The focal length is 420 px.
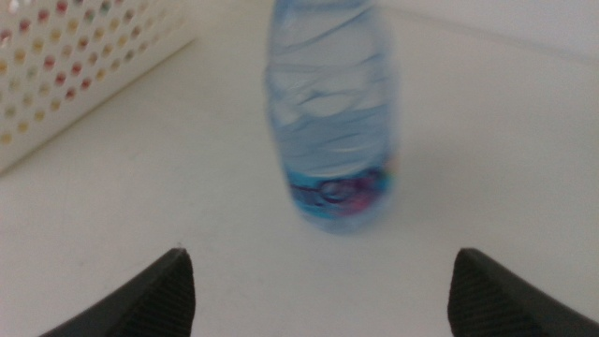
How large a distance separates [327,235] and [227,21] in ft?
0.985

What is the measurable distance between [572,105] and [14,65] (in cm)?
41.0

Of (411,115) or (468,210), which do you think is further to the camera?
(411,115)

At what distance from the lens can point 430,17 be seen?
1.231 ft

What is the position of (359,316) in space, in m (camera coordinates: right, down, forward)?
(0.035, 0.077, 0.225)

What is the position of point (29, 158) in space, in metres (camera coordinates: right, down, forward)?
(-0.220, -0.010, 0.354)

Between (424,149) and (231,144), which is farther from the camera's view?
(231,144)

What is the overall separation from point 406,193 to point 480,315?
17.4 cm

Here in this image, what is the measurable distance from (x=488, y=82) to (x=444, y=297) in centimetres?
18.3

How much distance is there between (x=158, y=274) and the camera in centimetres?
9.8

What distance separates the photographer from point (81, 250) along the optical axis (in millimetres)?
281

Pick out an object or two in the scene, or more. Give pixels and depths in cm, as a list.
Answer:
- perforated dustbin wall (66, 65): 35.4 cm

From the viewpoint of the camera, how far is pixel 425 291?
228 millimetres

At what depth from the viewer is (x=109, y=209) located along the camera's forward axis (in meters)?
0.301

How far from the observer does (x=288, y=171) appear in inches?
8.31

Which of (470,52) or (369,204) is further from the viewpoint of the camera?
(470,52)

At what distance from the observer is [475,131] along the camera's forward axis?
0.296 m

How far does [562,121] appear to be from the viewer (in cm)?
29.0
